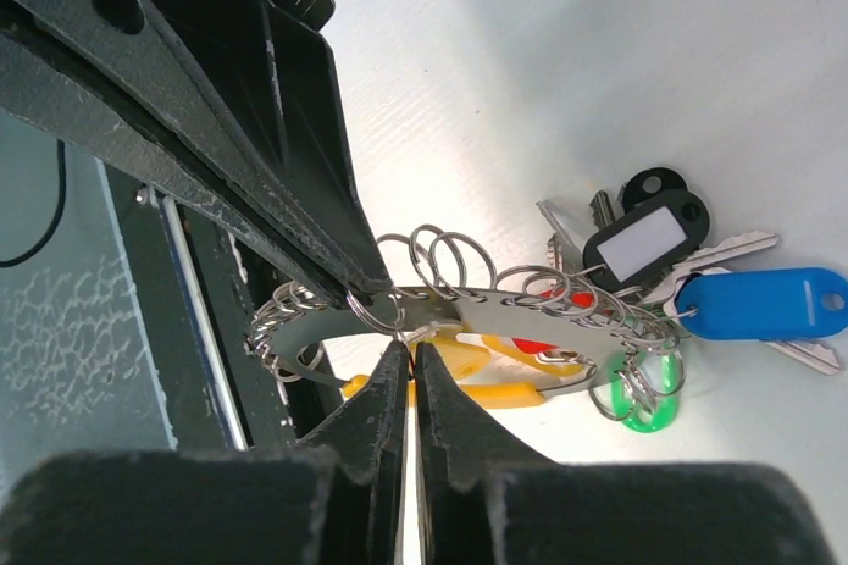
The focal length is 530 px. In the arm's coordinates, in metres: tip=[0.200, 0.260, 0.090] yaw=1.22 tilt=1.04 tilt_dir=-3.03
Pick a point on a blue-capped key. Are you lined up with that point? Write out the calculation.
Blue-capped key: pixel (796, 304)
Where the gripper would land if it went straight down: (464, 344)
Gap right in the image ≈ 0.089 m
Gap up in the image ≈ 0.013 m
Image right, in the arm's axes = (cos(yaw), sin(yaw)) = (cos(1.22), sin(1.22)) = (0.344, 0.939)
Image up, in the arm's axes = (-sin(yaw), cos(yaw)) = (-0.939, 0.344)
Move = gap right * image right + gap up * image up = 0.089 * (0.344, 0.939) + 0.013 * (-0.939, 0.344) = (0.018, 0.088) m
New position = tip + move = (0.200, 0.260) + (0.018, 0.088) = (0.218, 0.348) m
Distance to move = sqrt(0.018^2 + 0.088^2) = 0.090 m
Lined up (within 0.02 m)? 0.090 >= 0.02, so no
